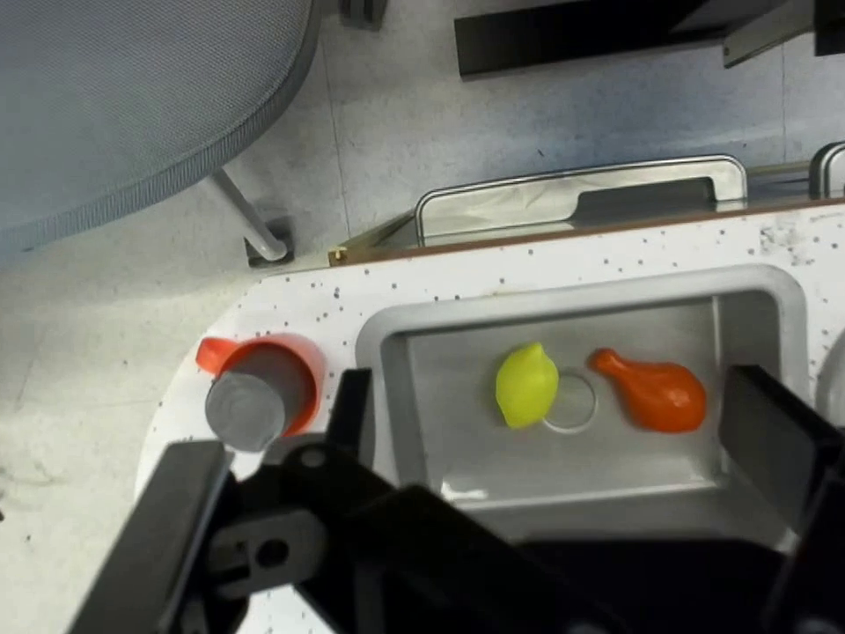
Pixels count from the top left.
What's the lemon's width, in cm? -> 4.2 centimetres
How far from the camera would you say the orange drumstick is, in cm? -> 39.8 centimetres
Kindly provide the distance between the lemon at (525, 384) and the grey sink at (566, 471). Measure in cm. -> 8.5 centimetres
